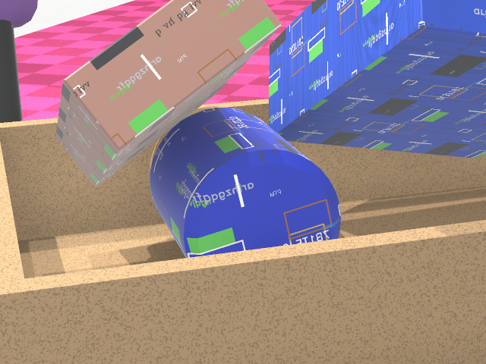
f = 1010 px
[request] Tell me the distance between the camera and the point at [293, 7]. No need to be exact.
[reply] 1.55 m.
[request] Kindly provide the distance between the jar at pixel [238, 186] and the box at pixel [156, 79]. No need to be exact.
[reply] 0.10 m.
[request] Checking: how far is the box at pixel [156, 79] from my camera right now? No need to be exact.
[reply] 0.42 m.
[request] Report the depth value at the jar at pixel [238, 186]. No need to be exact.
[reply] 0.50 m.
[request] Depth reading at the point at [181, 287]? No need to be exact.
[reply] 0.39 m.
